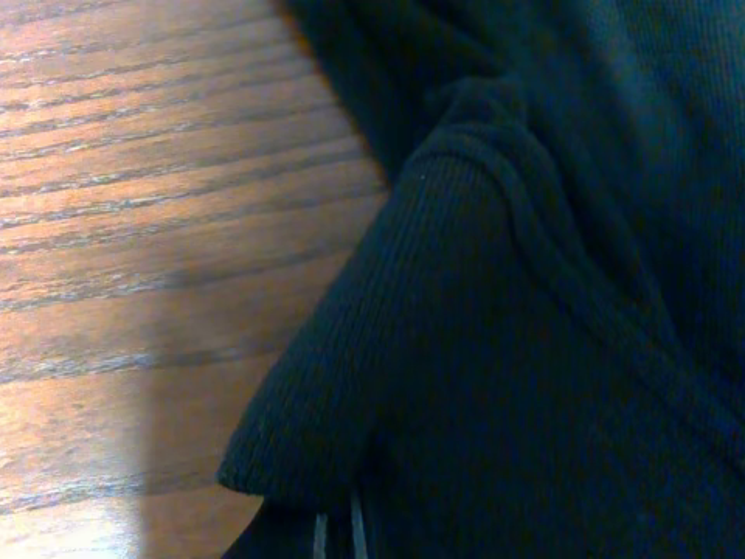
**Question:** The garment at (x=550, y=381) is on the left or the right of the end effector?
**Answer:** right

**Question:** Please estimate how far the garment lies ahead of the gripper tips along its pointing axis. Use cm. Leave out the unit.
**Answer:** 1.9

